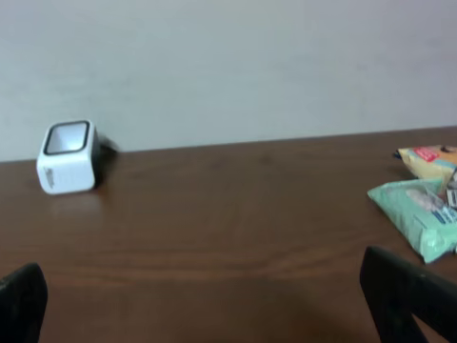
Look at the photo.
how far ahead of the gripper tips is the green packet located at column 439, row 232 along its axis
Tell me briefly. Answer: 188 millimetres from the fingertips.
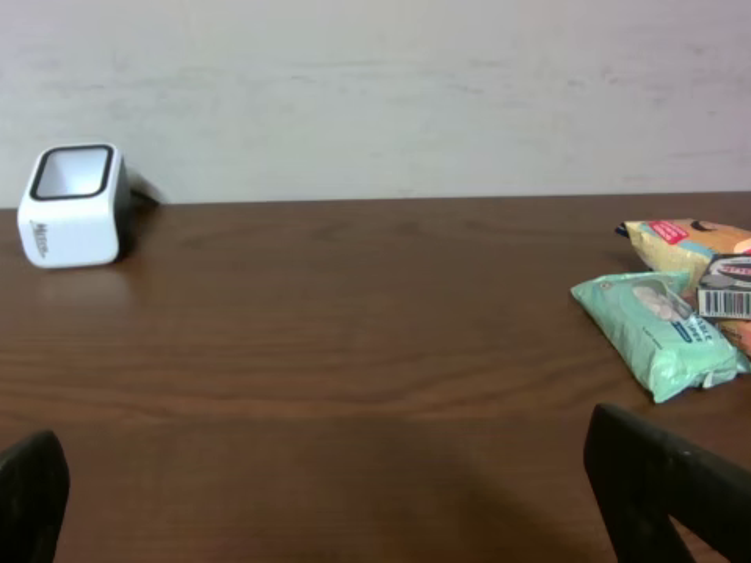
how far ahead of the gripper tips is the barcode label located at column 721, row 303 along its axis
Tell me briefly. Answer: 221 millimetres from the fingertips.
